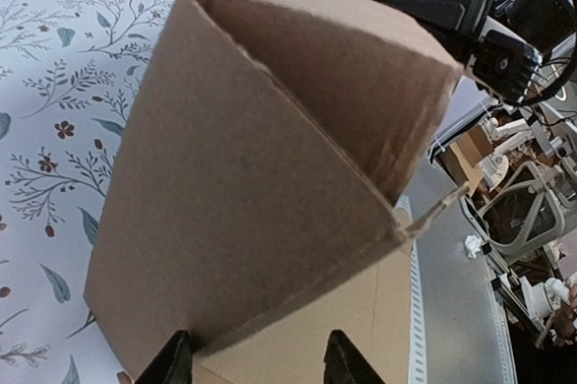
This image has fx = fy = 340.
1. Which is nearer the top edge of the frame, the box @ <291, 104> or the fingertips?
The box @ <291, 104>.
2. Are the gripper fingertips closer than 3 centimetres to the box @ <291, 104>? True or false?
False.
